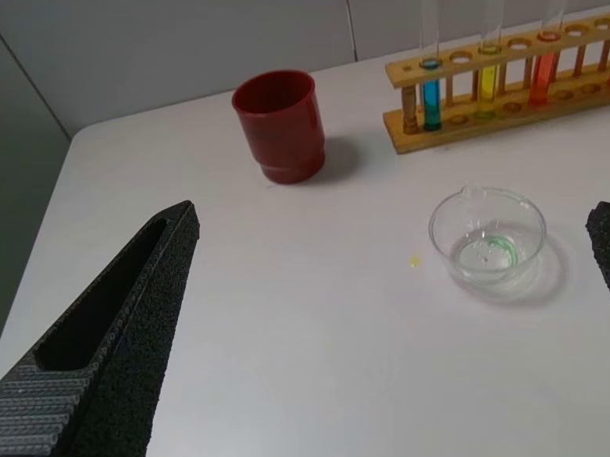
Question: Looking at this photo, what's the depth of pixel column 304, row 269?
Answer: about 44.6 centimeters

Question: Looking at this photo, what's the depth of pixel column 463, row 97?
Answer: about 55.1 centimeters

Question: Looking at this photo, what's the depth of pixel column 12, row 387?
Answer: about 7.7 centimeters

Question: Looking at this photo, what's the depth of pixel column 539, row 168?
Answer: about 46.8 centimeters

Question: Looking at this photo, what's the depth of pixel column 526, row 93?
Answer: about 53.1 centimeters

